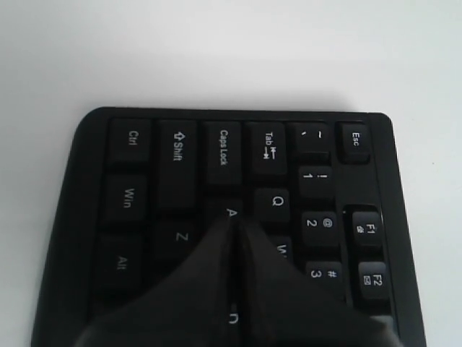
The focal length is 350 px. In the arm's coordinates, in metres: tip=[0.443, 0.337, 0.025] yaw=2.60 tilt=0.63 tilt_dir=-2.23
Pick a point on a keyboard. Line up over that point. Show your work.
Keyboard: pixel (153, 173)
Spot straight below the gripper: (224, 258)
Gap right in the image ≈ -0.031 m
Gap up in the image ≈ 0.033 m
Image right, in the arm's axes = (cos(yaw), sin(yaw)) = (cos(2.60), sin(2.60)) = (-0.857, 0.516)
Image up, in the arm's axes = (-sin(yaw), cos(yaw)) = (-0.516, -0.857)
Move = gap right × image right + gap up × image up = -0.031 × (-0.857, 0.516) + 0.033 × (-0.516, -0.857) = (0.010, -0.044) m
New position = tip + move = (0.443, 0.337) + (0.010, -0.044) = (0.453, 0.293) m
Length of the move = √(0.010² + (-0.044)²) = 0.045 m
Lined up already (within 0.02 m)? 0.045 ≥ 0.02, so no
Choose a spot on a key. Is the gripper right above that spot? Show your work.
Key: pixel (178, 134)
Spot straight below the gripper: (224, 258)
Gap right in the image ≈ -0.022 m
Gap up in the image ≈ 0.050 m
Image right, in the arm's axes = (cos(yaw), sin(yaw)) = (cos(2.60), sin(2.60)) = (-0.857, 0.516)
Image up, in the arm's axes = (-sin(yaw), cos(yaw)) = (-0.516, -0.857)
Move = gap right × image right + gap up × image up = -0.022 × (-0.857, 0.516) + 0.050 × (-0.516, -0.857) = (-0.007, -0.054) m
New position = tip + move = (0.443, 0.337) + (-0.007, -0.054) = (0.436, 0.283) m
Length of the move = √((-0.007)² + (-0.054)²) = 0.054 m
Lined up (within 0.02 m)? 0.054 ≥ 0.02, so no
